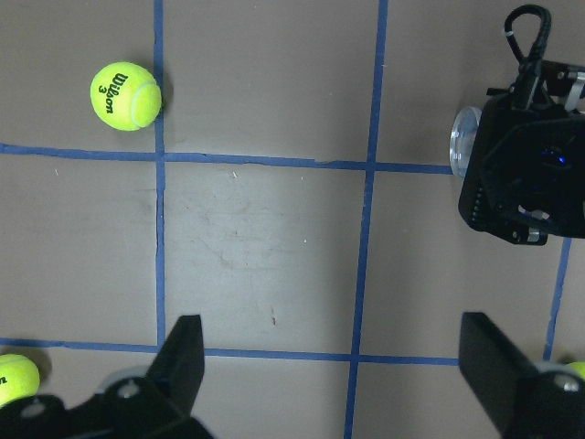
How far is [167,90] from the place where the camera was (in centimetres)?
47.1

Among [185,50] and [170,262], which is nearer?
[185,50]

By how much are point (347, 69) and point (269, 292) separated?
0.891 ft

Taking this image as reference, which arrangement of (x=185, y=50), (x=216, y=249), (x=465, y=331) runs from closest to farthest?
(x=465, y=331) < (x=185, y=50) < (x=216, y=249)

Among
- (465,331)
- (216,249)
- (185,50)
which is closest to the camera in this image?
(465,331)

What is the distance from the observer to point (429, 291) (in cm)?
51.6

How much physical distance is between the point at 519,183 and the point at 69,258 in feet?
1.575

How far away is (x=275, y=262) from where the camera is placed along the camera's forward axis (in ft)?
1.667

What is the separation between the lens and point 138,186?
0.491 meters

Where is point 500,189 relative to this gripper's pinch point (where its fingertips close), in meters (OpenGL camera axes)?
(0.117, 0.057, -0.115)

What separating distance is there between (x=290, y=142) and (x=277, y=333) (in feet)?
0.760

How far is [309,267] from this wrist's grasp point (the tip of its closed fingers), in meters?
0.351

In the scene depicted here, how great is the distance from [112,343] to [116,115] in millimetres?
282

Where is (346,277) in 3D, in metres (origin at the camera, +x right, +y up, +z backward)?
(0.056, -0.071, -0.512)

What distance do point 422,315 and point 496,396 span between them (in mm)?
422

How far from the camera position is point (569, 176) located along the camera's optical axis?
0.256 meters

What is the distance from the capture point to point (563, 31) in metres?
0.461

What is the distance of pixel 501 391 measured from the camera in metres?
0.114

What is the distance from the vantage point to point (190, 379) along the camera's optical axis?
5.03 inches

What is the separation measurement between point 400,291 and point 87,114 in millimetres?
414

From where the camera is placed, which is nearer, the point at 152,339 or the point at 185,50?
the point at 185,50

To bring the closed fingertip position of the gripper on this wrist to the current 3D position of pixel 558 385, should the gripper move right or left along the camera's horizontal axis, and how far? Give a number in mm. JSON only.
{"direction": "right", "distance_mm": 48}

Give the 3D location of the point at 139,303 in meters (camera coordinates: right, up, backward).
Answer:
(-0.194, -0.103, -0.517)

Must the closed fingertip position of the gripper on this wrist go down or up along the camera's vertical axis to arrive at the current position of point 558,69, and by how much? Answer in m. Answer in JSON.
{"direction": "up", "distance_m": 0.151}

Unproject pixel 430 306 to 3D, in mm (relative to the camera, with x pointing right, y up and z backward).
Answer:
(158, -108, -519)

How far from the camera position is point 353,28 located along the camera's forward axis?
0.459 meters
